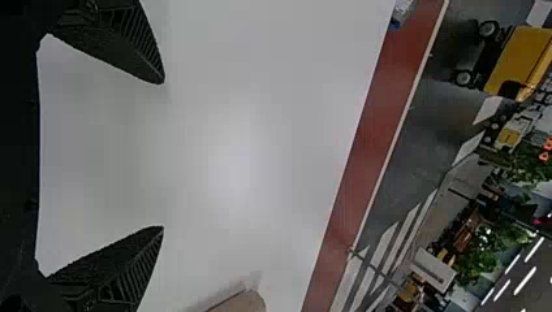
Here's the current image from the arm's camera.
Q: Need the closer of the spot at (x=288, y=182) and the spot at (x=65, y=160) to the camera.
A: The spot at (x=65, y=160).
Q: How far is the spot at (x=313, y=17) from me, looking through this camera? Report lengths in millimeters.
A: 292 mm.
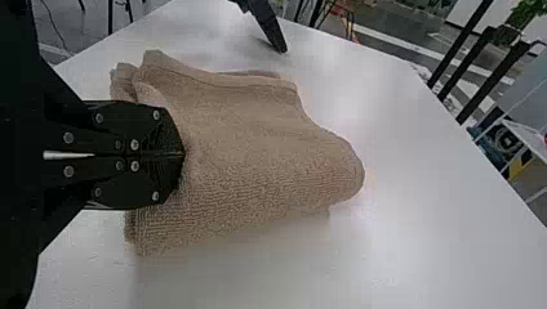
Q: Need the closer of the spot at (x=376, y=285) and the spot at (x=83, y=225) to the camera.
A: The spot at (x=83, y=225).
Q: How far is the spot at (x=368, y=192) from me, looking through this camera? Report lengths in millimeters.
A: 292 mm.
